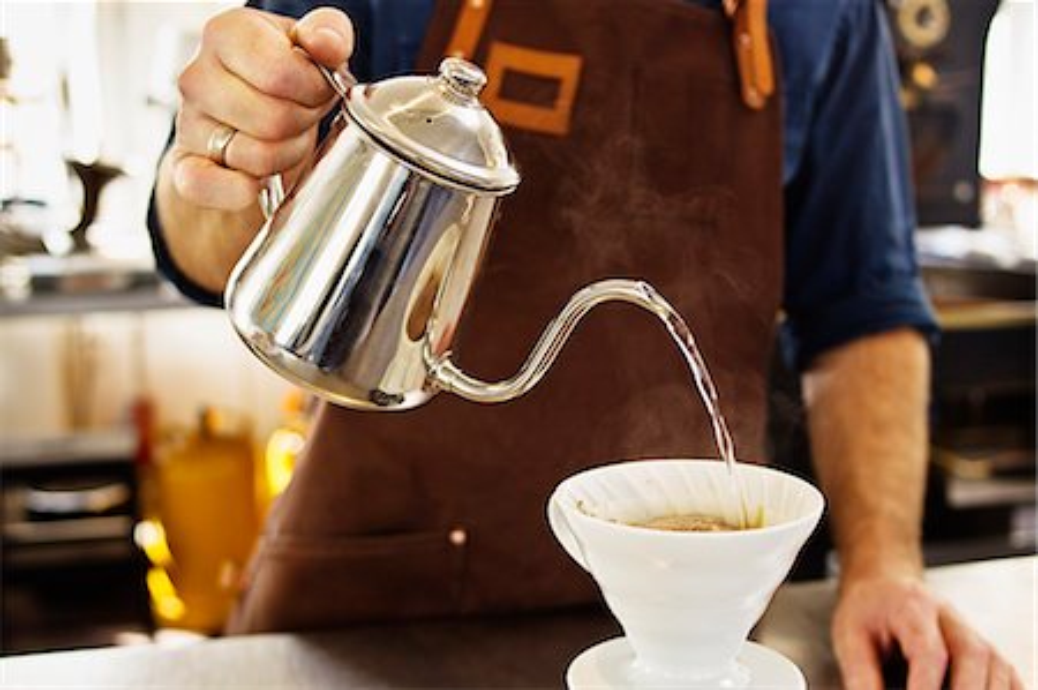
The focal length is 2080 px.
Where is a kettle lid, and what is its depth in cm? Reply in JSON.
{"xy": [439, 125], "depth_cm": 89.0}
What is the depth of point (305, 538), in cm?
119.7
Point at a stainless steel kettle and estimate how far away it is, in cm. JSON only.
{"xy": [393, 248], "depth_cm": 91.7}
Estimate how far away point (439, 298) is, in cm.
94.2
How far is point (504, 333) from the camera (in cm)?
117.6
